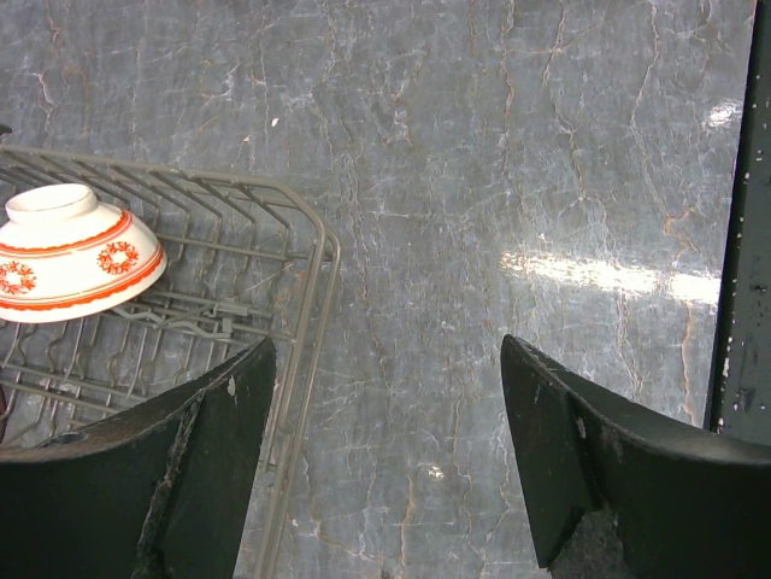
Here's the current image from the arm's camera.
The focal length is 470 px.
Prompt: Without touching the camera, which way should the dish rack seen at column 253, row 272 be moved sideways so that it's centred horizontally in the frame?
Response: right

Prompt: Seen from the wrist camera, is moving the bowl seen at column 78, row 256 toward the dish rack seen at column 253, row 272 a move to the right or to the left?
Response: right

Prompt: Say the robot moves its gripper 20 in forward in the direction it's pointing. Would the fingertips end up past where they'd be level with the dish rack seen at column 253, row 272? True or false?
Response: True

